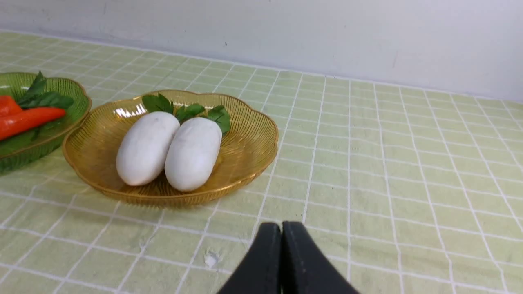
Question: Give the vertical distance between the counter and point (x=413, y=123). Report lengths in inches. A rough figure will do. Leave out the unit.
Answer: 0

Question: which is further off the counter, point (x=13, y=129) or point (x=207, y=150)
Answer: point (x=207, y=150)

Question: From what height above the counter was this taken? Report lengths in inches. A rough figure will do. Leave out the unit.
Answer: 11

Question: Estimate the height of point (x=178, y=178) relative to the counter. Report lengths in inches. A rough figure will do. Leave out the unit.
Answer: 1

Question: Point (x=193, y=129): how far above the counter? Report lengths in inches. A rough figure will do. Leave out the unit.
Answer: 2

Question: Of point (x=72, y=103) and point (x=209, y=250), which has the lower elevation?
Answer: point (x=209, y=250)

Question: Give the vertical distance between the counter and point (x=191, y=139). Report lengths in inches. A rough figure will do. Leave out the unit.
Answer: 2

